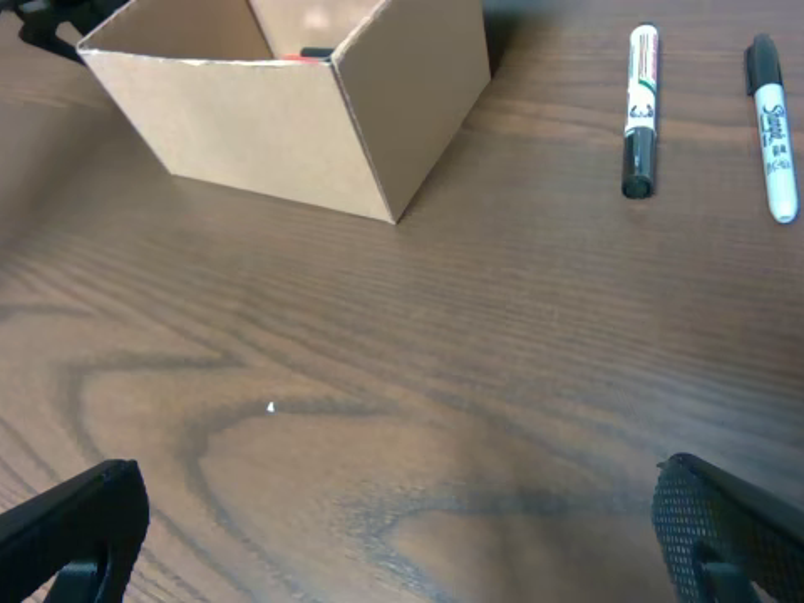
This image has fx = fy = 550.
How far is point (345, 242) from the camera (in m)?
0.30
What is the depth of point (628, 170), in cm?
26.3
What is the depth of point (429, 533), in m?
0.20
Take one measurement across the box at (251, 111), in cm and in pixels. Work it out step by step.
Actual size ~ 21.2 cm
Opposite edges: (124, 111), (468, 111)
Size in pixels = 468 - 124 = 344 px
